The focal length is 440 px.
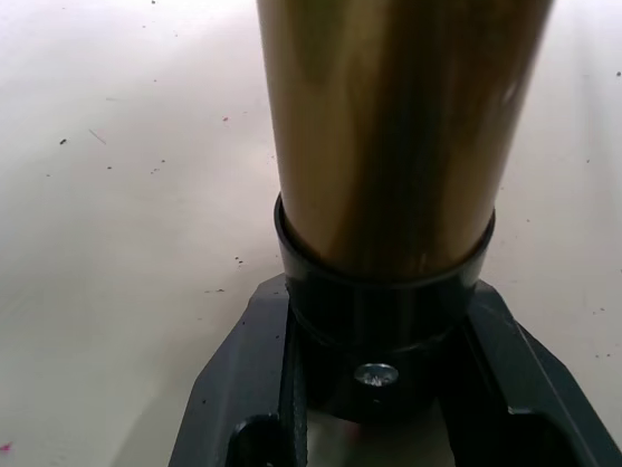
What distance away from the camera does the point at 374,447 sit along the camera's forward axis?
83 mm

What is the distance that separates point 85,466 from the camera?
84 mm

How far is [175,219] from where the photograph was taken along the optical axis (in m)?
0.123

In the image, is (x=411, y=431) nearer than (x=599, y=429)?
No

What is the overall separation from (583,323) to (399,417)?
52mm

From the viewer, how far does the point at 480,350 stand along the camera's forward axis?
0.210 ft

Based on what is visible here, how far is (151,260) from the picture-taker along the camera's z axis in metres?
0.114

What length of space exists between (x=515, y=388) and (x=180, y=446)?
46 mm

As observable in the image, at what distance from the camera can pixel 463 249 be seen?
0.194 ft

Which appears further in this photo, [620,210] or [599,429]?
[620,210]

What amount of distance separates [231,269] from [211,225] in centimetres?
1.7

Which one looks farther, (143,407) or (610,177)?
(610,177)

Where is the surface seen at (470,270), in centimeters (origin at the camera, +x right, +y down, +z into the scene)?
(2.3, 0.5, 6.2)

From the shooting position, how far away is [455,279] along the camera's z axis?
0.061 metres

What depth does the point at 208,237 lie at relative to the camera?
0.119 m

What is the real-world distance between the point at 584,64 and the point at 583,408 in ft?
0.570

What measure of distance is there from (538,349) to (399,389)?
0.074ft

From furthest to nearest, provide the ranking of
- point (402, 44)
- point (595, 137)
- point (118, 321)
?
point (595, 137) > point (118, 321) > point (402, 44)

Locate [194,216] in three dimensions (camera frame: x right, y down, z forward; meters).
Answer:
(-0.032, -0.005, 0.124)

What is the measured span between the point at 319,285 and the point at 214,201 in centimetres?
7.4

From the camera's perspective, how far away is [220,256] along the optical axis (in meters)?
0.115

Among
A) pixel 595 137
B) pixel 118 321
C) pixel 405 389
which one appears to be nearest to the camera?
pixel 405 389

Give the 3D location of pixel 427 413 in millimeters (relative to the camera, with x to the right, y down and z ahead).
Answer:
(23, 35, 85)
